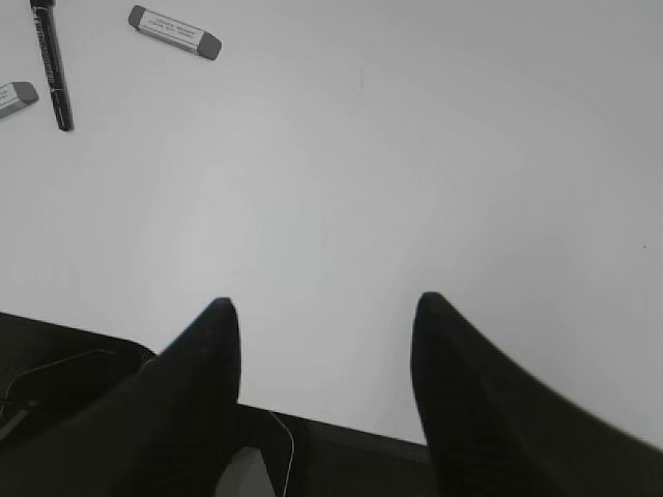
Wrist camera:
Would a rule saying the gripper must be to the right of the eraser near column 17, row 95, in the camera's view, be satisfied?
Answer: yes
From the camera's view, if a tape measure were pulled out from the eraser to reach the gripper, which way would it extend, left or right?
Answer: right
